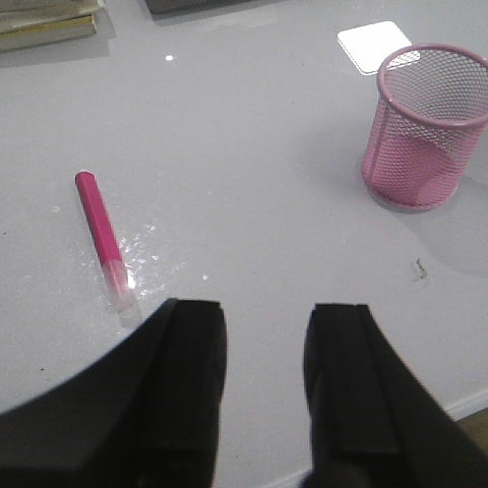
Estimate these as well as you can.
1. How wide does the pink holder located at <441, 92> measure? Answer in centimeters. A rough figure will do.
Width-wise, the pink holder located at <441, 92> comes in at 7cm.
